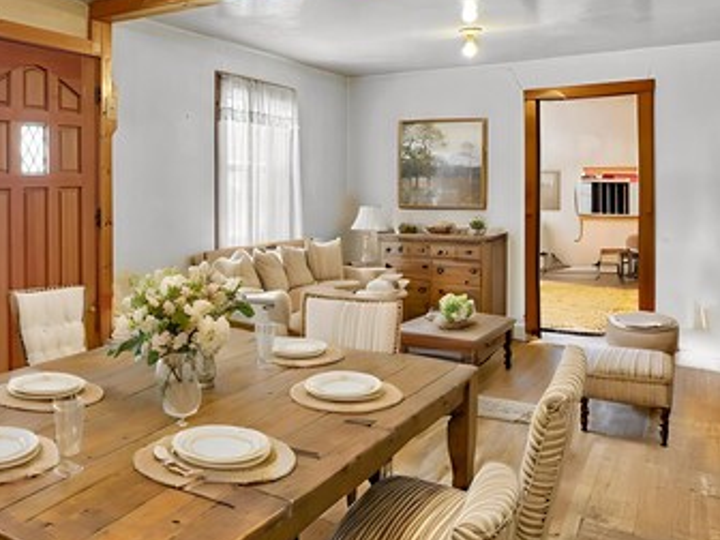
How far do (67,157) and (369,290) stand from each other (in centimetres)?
264

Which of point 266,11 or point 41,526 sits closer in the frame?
point 41,526

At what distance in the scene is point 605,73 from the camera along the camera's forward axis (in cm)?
635

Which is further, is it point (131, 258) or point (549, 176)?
point (549, 176)

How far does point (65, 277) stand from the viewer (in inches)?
154

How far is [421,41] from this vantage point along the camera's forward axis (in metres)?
5.61

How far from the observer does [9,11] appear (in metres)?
3.40

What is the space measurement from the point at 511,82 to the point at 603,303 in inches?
126

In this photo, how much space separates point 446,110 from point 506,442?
392 centimetres

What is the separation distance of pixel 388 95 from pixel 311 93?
36.7 inches

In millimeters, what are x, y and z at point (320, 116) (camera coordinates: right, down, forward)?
(-413, -1542, 6897)

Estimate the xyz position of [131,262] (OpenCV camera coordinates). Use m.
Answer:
(-1.57, -0.05, 4.57)

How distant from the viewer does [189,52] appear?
5057 mm

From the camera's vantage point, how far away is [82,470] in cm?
150

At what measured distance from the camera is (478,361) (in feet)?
16.3

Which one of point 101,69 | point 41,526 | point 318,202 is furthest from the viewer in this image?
point 318,202

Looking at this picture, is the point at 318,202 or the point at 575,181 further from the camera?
the point at 575,181

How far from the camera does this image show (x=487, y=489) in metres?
1.31

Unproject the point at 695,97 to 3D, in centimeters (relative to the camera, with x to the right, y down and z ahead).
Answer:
(265, -142, 611)

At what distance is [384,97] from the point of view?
23.9ft

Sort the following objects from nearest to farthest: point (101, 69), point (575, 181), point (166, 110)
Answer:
point (101, 69)
point (166, 110)
point (575, 181)

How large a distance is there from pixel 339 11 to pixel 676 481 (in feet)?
10.6

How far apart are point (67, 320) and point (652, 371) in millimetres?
2998
